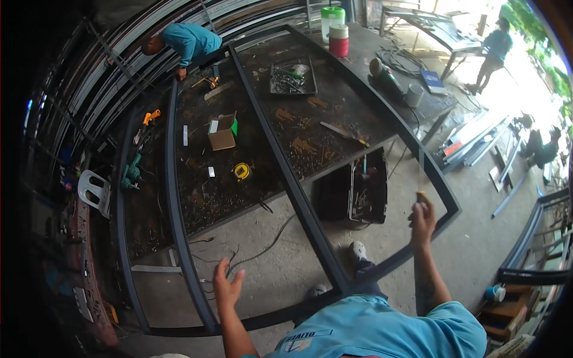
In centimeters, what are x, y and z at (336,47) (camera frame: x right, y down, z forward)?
(19.8, -76.0, 88.2)

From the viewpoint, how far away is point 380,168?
49.35 inches

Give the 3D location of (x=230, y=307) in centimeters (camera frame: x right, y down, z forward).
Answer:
(-18.1, 32.6, 34.4)

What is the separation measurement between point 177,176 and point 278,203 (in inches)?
31.38

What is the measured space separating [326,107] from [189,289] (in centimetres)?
94.0

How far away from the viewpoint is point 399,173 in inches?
54.46

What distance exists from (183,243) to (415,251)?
0.784 m

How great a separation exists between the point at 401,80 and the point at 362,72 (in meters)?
0.234

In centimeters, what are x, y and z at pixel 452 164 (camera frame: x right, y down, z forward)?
(134.9, -10.1, 126.3)

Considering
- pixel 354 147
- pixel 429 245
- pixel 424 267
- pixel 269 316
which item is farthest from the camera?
pixel 354 147

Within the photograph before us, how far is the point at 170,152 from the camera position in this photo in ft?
2.462

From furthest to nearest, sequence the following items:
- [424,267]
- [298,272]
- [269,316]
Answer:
[298,272] → [269,316] → [424,267]

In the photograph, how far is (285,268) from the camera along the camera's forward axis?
3.970 feet

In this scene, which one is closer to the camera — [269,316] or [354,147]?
[269,316]

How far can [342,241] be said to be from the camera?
1.260 metres

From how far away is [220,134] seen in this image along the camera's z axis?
719 millimetres

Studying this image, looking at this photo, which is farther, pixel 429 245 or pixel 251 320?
pixel 251 320

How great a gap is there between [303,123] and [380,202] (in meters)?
0.768

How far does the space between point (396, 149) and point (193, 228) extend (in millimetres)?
1580

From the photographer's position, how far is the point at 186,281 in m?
0.491

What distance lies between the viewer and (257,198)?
2.134 ft

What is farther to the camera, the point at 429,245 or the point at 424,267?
the point at 429,245

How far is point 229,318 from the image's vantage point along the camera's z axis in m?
0.323
